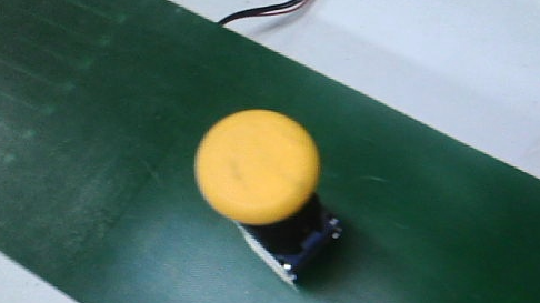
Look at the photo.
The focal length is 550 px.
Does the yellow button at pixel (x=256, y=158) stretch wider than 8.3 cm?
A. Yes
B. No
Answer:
B
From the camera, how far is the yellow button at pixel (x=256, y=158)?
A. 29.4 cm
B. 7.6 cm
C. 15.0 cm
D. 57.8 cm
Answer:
C
